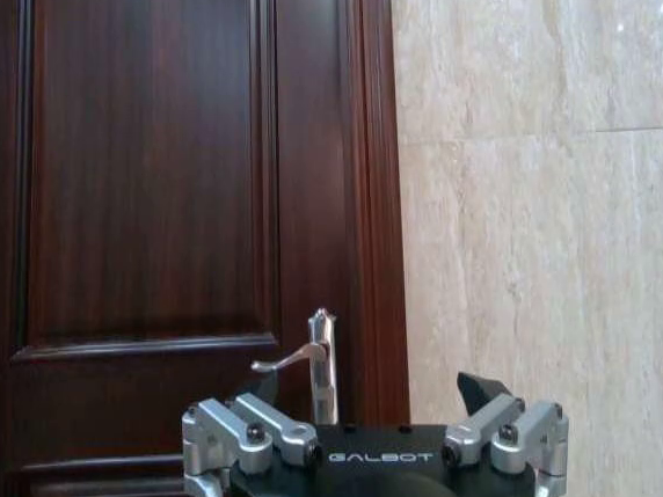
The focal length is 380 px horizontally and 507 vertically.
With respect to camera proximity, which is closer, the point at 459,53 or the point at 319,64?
the point at 459,53

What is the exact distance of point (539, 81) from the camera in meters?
0.505

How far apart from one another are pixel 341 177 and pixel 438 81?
181 millimetres

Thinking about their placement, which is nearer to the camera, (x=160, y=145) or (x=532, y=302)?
(x=532, y=302)

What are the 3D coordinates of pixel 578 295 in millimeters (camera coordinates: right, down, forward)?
(325, 47, 474)

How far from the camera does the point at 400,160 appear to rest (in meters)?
0.509

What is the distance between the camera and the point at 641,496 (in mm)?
446

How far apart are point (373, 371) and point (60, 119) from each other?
23.76 inches

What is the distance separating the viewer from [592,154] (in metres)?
0.491

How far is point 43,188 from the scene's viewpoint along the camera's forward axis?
640 mm

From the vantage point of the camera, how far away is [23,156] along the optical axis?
2.120 ft

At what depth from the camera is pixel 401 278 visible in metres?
0.468

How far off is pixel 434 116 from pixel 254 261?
317 mm

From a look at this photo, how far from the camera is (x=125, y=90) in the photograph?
64.7cm

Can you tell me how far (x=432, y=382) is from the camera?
0.478 metres

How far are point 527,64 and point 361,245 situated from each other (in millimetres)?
300

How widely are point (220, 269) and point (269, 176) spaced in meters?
0.136

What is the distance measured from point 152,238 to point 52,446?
0.286m

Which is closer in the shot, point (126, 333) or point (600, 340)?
point (600, 340)

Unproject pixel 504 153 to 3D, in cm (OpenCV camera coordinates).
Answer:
(23.5, -9.7, 49.9)

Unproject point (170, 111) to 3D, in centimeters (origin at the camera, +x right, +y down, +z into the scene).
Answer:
(-26.5, -17.0, 63.8)
